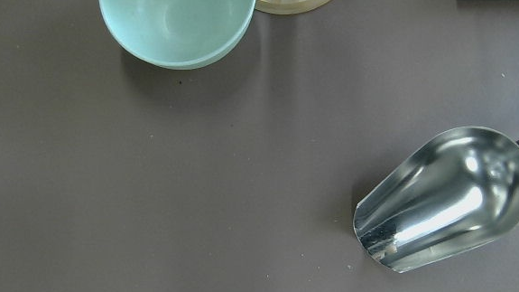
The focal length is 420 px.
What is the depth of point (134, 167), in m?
0.398
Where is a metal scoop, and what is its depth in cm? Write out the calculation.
Pixel: (461, 192)
Endpoints: (442, 133), (481, 244)
Size in pixels = sqrt((481 - 442)**2 + (244 - 133)**2) = 118 px
Actual size ~ 10.0 cm
Depth = focal length * actual size / size in pixels = 420 * 10.0 / 118 = 35.6 cm
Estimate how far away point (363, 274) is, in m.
0.380
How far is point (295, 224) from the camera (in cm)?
38.6
